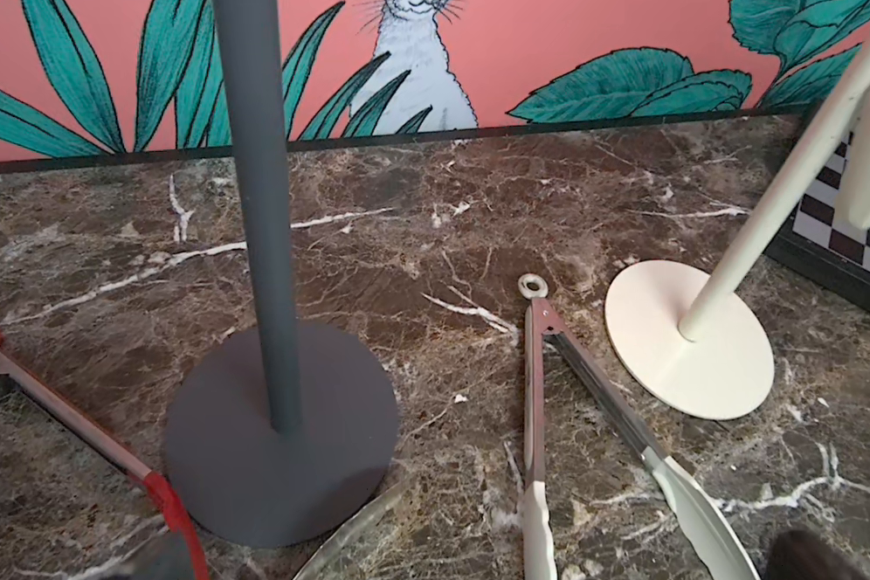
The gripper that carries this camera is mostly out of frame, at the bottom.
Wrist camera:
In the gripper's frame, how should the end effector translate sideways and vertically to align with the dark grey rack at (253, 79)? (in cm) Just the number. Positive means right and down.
[-6.9, -4.2]
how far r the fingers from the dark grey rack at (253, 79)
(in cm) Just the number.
15.0
